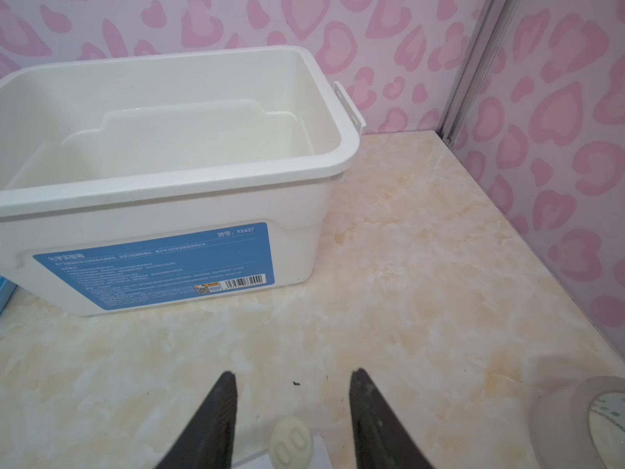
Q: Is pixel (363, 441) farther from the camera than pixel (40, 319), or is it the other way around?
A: pixel (40, 319)
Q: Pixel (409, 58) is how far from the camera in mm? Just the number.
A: 479
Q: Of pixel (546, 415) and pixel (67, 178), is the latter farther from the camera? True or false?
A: true
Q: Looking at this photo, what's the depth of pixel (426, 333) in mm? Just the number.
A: 284
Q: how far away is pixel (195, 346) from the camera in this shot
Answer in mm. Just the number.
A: 259
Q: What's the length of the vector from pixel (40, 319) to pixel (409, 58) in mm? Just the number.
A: 641
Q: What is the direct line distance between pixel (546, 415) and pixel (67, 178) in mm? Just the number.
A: 527
